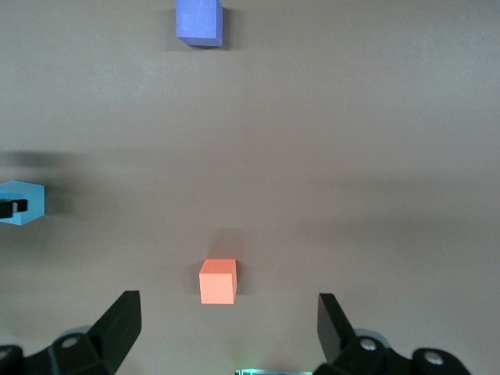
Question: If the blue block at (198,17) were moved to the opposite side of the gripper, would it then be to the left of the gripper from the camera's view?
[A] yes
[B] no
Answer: B

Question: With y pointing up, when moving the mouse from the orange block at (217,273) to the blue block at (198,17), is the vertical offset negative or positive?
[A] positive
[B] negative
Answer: A

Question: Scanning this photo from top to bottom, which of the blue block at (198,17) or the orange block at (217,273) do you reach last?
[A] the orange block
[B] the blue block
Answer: A

